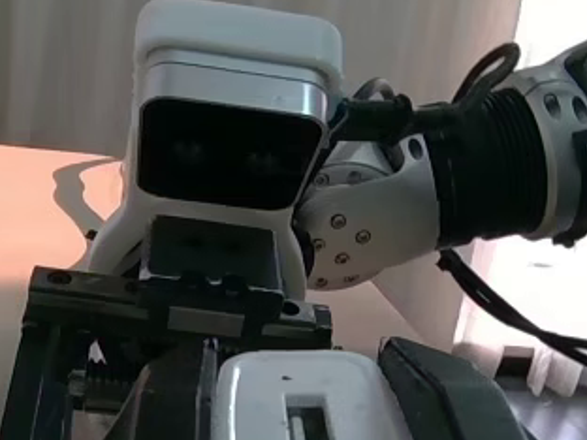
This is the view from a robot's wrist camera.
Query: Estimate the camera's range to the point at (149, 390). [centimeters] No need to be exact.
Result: 8 cm
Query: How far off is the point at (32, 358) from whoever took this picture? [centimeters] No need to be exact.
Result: 17 cm
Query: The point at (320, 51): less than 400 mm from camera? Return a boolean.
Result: true
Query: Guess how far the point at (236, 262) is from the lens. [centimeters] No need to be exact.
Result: 18 cm
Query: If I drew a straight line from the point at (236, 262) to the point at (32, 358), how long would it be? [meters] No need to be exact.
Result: 0.05 m
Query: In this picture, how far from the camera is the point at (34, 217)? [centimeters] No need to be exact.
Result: 43 cm
